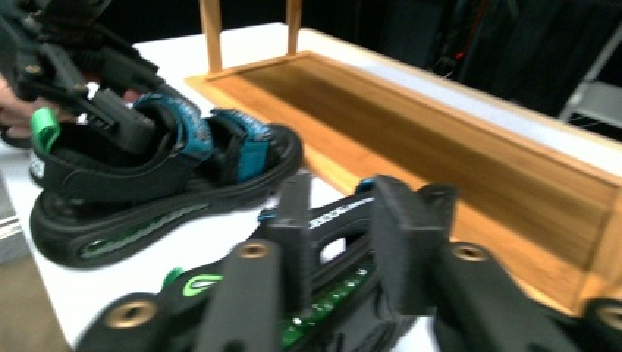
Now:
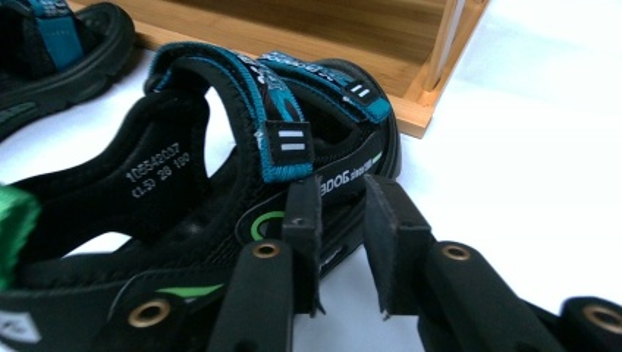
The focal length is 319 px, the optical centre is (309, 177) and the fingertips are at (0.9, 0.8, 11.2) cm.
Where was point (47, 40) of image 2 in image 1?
[242, 157]
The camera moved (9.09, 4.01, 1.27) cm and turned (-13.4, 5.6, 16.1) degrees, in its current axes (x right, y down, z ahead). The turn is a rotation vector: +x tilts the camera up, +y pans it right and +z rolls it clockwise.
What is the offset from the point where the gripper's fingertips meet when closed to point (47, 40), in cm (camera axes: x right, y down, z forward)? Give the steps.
Same point in image 1: (242, 157)
Lens distortion: small
With the camera's turn undone = (242, 157) rotated by (13.4, -5.6, -16.1) degrees = (192, 105)
Parallax in x = 192 - 47 = 145 px
Pixels from centre = 192 - 309 = -117 px
Depth = (focal length · move right - pixels from centre · move ahead) / parallax = (319 · 9.09 - (-117) · 1.27) / 145 = (2899.71 - (-148.59)) / 145 = 3048.3 / 145 = 21.0 cm
Right of the camera ≈ -17.4 cm
Down from the camera ≈ -9.1 cm
From the fingertips = (right, down, depth) - fingertips = (-17.4, -9.1, 21.0) - (0.9, 0.8, 11.2) = (-18.3, -9.9, 9.8) cm
Between the fingers? no
